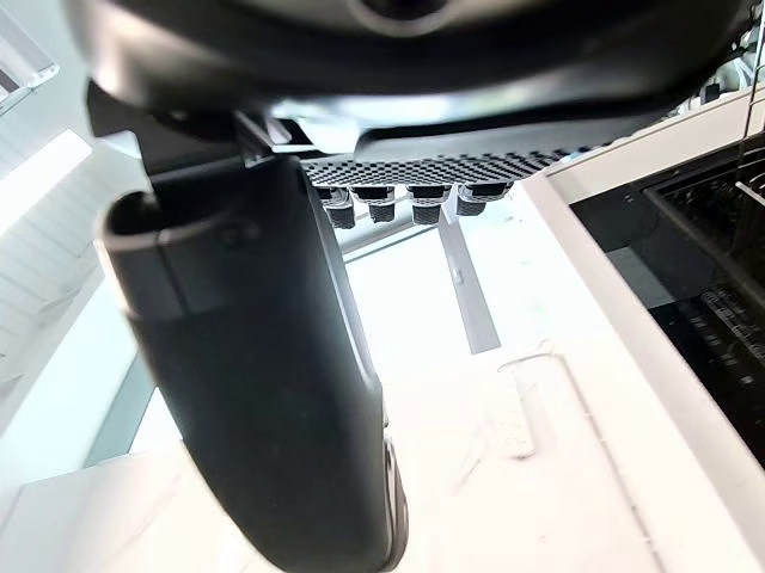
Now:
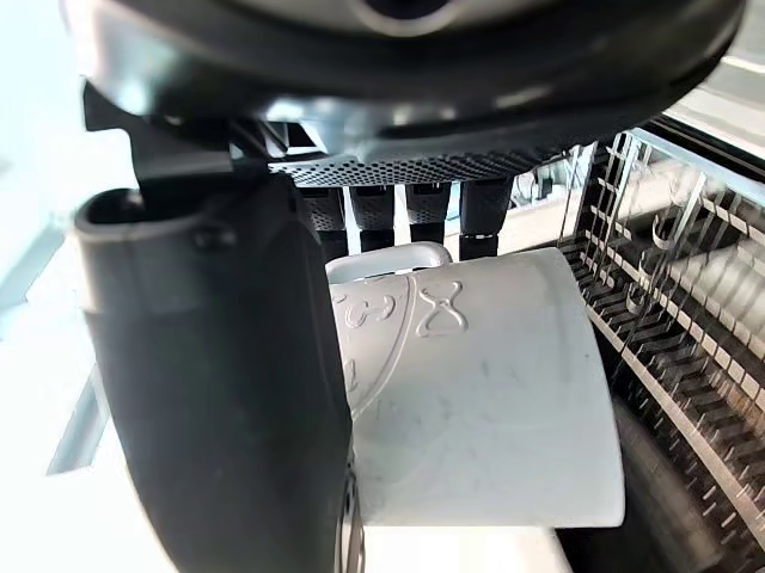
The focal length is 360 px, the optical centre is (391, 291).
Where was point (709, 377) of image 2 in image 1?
out of view
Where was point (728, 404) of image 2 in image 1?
out of view
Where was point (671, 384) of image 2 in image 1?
out of view
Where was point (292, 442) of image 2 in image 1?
on the gripper
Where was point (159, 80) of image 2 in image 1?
moved
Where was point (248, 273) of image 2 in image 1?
on the gripper
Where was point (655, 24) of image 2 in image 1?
on the gripper
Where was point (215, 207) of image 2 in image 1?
on the gripper
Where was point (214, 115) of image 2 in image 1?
on the gripper
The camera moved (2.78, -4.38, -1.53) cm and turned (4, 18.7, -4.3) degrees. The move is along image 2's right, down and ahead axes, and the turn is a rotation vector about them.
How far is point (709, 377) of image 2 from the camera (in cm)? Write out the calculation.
Match in image 1: out of view, so can't triangulate
Estimated depth ≈ 46.2 cm
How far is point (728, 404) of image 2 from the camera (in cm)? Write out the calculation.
Match in image 1: out of view, so can't triangulate
Estimated depth ≈ 43.9 cm
